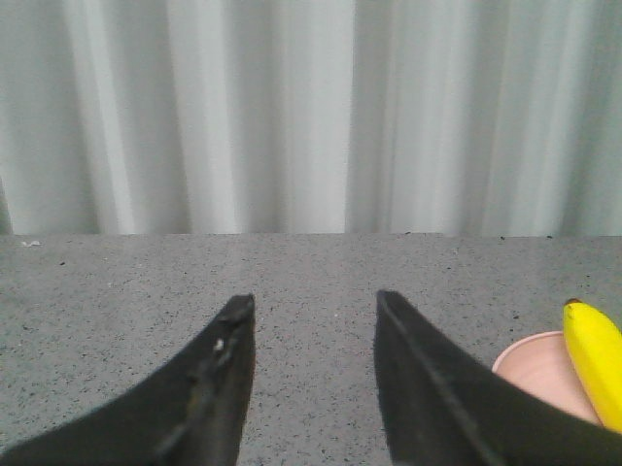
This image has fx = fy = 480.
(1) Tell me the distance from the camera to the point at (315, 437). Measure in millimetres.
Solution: approximately 339 mm
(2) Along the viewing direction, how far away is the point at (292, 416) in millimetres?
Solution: approximately 358 mm
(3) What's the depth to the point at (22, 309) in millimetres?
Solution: approximately 494 mm
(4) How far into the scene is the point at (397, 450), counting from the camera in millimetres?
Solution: approximately 96 mm
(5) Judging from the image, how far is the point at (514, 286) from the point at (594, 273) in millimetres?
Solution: approximately 107 mm
